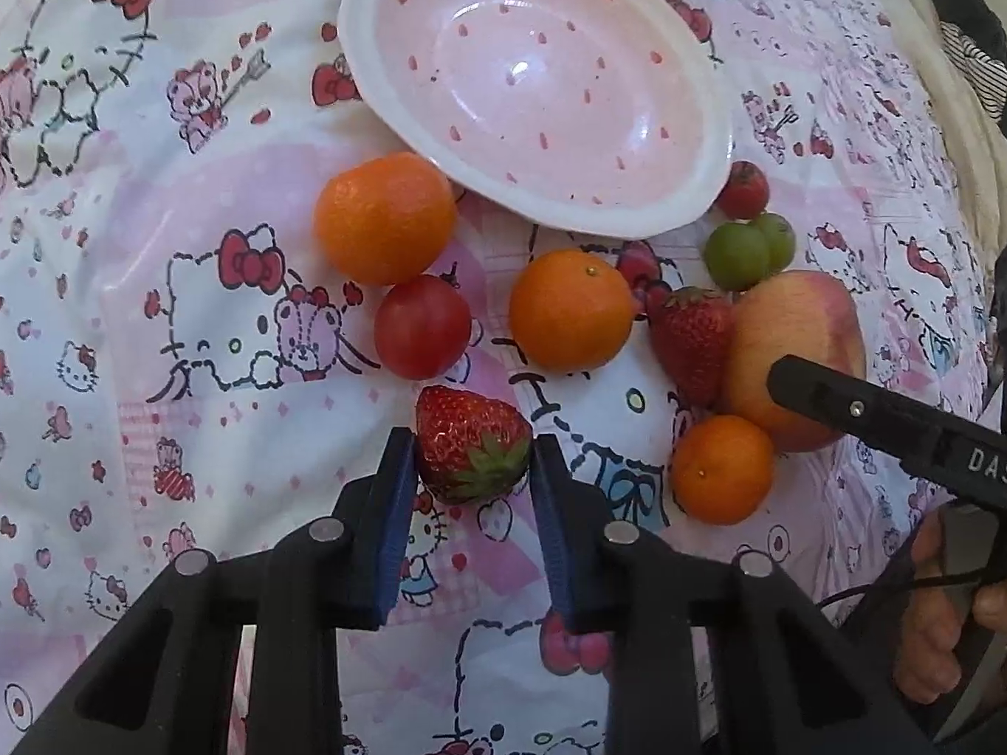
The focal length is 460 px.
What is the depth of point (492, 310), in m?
0.166
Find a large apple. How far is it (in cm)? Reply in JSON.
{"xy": [802, 314], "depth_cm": 14.0}
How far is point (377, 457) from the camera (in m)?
0.140
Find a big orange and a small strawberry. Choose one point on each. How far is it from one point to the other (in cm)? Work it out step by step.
Big orange: at (385, 218), depth ≈ 12.4 cm
Small strawberry: at (475, 441), depth ≈ 11.2 cm
Gap in the image plane ≈ 6.5 cm
Depth gap = 12.4 - 11.2 = 1.2 cm
Distance = √(gap in the image plane² + depth gap²) = √(6.5² + 1.2²) = 6.6 cm
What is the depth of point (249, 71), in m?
0.151
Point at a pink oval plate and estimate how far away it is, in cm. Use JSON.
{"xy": [540, 74], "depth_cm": 19.7}
